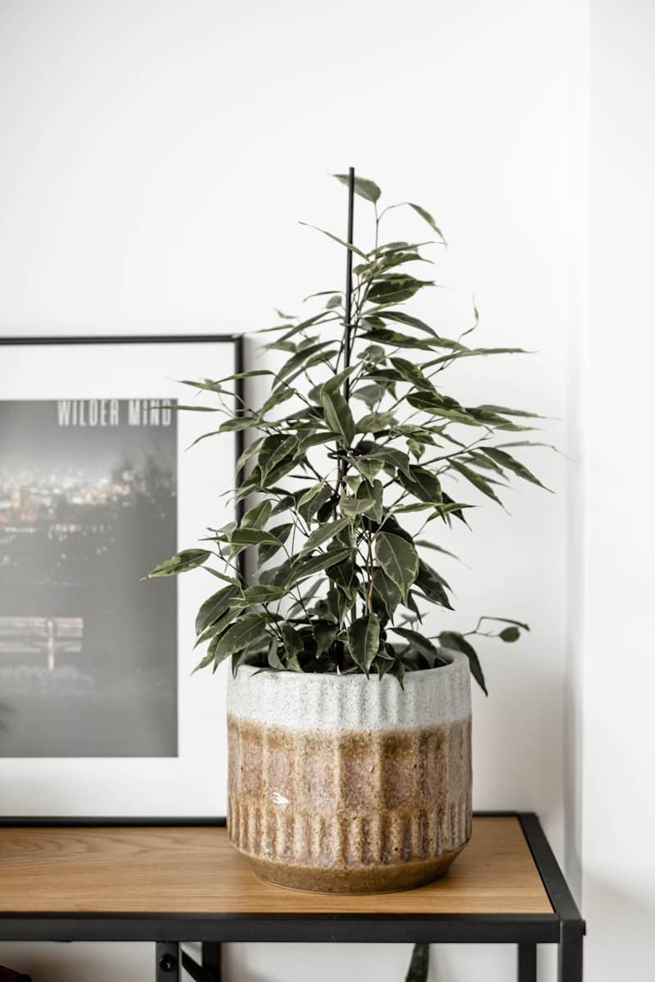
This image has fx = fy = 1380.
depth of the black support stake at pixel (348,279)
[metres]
Estimated at 1.139 m.
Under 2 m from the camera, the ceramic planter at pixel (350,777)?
yes
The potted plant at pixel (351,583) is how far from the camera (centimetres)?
Around 109.6 cm.
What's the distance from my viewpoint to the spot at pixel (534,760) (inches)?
About 52.6 in.
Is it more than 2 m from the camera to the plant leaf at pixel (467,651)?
no
